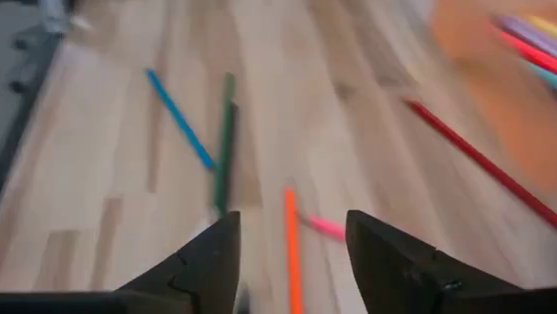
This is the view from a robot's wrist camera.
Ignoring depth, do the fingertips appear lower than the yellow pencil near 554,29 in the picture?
Yes
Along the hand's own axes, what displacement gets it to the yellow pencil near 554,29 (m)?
Right: 0.310 meters, up: 0.072 meters, forward: 0.292 meters
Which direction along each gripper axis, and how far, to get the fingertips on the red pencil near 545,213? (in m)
Right: 0.204 meters, down: 0.064 meters, forward: 0.123 meters
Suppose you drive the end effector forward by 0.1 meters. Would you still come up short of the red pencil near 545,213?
Yes
